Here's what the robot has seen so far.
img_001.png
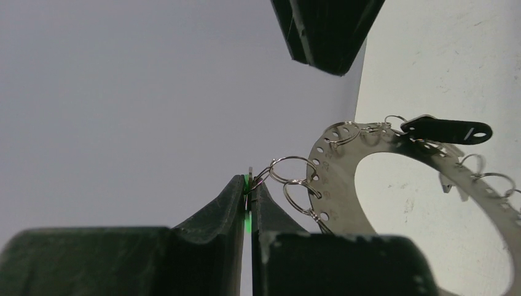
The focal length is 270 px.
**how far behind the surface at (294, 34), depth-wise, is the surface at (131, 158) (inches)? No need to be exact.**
16 inches.

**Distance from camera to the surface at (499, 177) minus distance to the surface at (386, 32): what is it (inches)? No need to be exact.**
-10 inches.

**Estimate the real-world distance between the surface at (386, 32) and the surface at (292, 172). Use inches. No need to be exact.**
14 inches.

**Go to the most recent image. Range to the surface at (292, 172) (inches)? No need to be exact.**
24 inches.

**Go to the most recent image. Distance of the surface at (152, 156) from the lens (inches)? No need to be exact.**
22 inches.

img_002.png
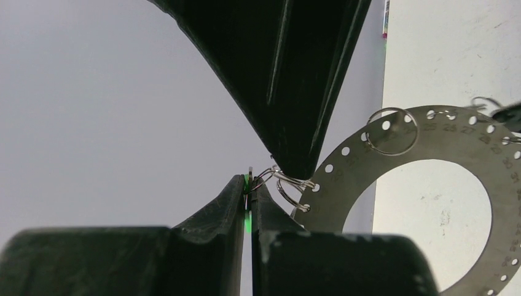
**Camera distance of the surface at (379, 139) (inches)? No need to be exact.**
5 inches.

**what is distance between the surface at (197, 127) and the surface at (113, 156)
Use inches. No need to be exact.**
8 inches.

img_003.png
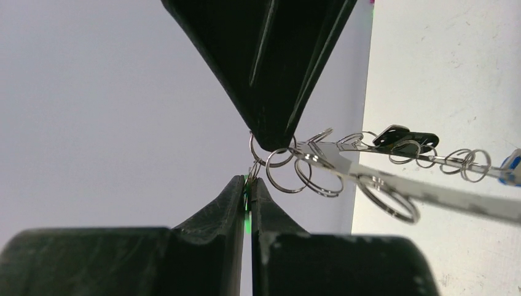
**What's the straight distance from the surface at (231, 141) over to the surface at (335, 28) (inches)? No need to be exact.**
20 inches.

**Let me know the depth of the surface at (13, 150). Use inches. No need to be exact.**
20 inches.

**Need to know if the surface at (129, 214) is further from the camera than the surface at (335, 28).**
Yes.

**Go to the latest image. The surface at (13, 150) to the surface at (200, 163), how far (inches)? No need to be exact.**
14 inches.

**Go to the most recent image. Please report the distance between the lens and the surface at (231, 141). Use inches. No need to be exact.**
23 inches.

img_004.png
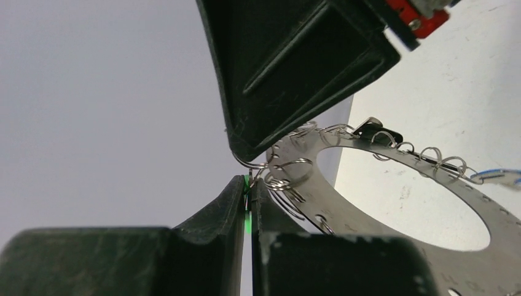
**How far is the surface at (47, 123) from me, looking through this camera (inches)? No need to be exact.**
19 inches.

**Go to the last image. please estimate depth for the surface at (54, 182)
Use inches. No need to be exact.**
20 inches.

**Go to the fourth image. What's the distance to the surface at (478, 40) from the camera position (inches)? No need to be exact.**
13 inches.

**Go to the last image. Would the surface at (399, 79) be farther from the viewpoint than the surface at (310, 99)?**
Yes.

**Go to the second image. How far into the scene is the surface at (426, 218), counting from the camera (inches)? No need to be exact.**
16 inches.

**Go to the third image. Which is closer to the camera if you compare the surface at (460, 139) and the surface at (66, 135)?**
The surface at (460, 139).

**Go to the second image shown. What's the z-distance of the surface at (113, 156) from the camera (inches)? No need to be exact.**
22 inches.

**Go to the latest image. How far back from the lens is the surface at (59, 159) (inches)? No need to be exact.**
19 inches.

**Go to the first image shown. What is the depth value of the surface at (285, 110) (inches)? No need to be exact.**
24 inches.

